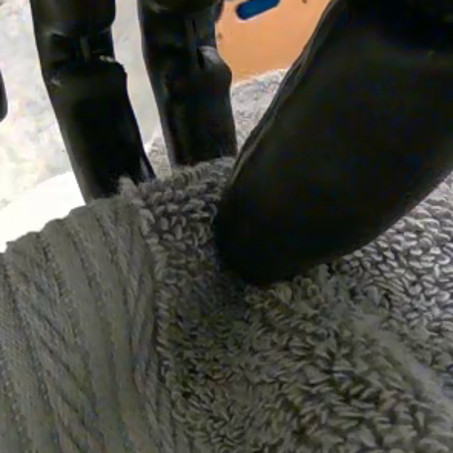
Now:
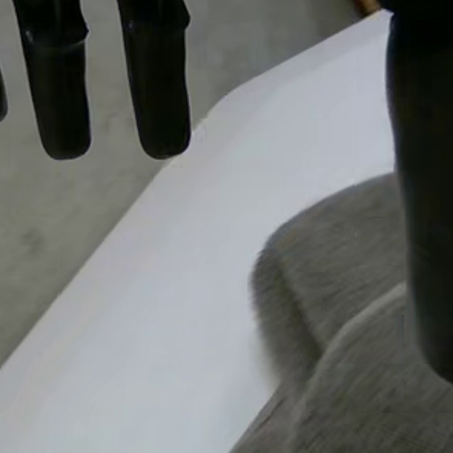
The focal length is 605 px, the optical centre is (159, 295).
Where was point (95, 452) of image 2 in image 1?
out of view
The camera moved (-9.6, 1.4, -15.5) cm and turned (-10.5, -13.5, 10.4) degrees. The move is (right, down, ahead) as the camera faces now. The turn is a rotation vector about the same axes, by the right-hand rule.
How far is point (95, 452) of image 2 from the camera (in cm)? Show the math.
In image 1: out of view, so can't triangulate
Estimated depth ≈ 43.1 cm
